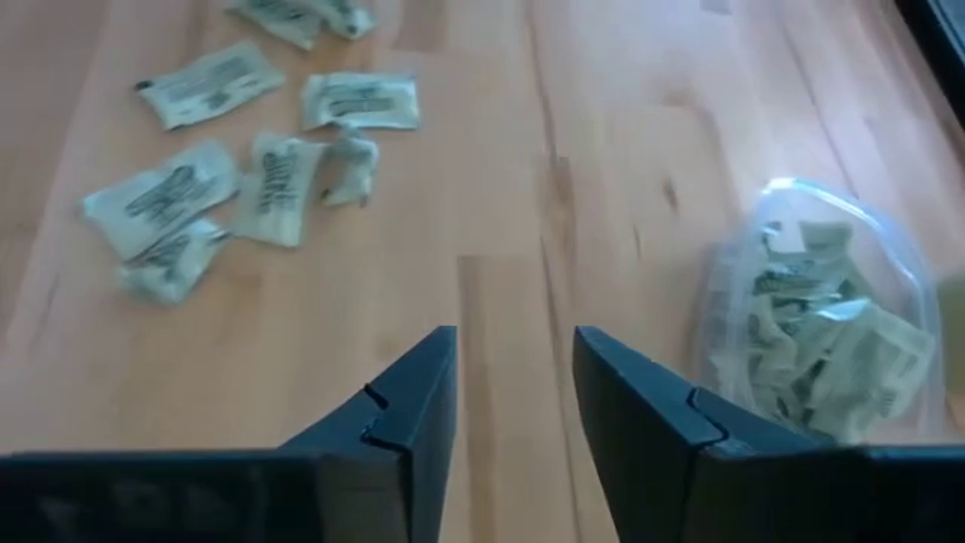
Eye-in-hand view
measured depth of the packet near x=192, y=95 (millimetres) = 238
true length of the packet near x=192, y=95 (millimetres) = 58
